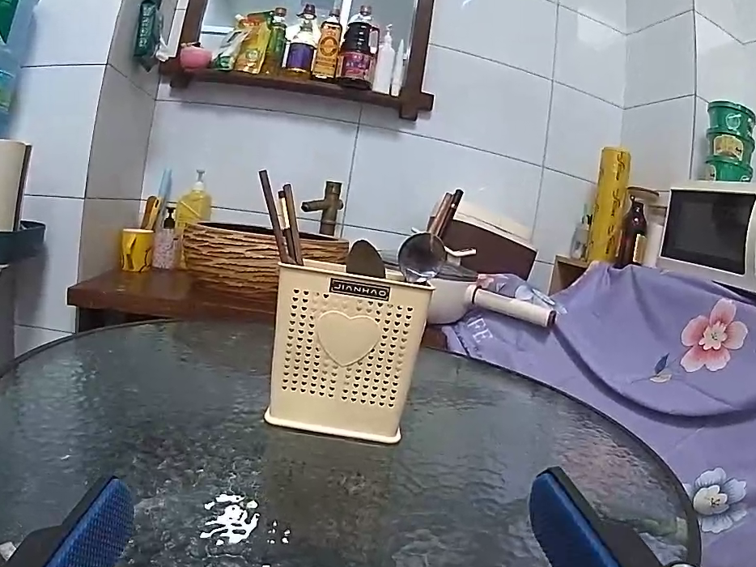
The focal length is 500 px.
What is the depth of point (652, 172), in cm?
124.4
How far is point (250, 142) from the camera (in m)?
1.33
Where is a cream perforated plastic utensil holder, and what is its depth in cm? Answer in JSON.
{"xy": [344, 351], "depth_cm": 45.6}
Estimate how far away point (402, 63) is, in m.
1.29
